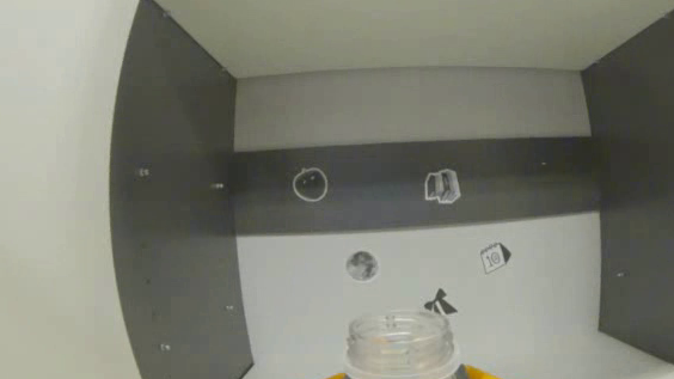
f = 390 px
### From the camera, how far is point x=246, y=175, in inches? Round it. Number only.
20

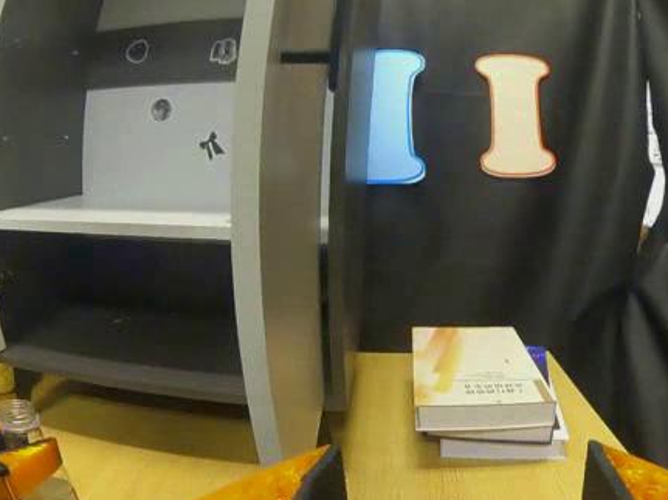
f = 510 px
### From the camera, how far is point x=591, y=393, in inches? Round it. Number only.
37

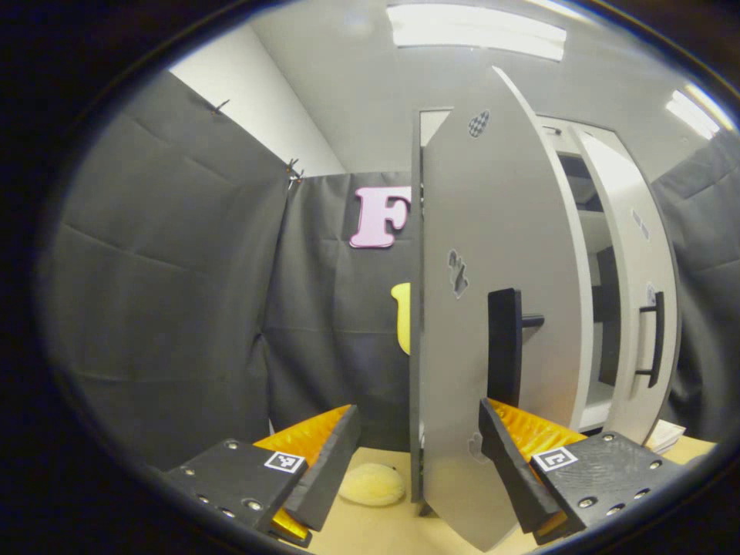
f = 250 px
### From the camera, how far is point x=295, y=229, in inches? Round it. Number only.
41

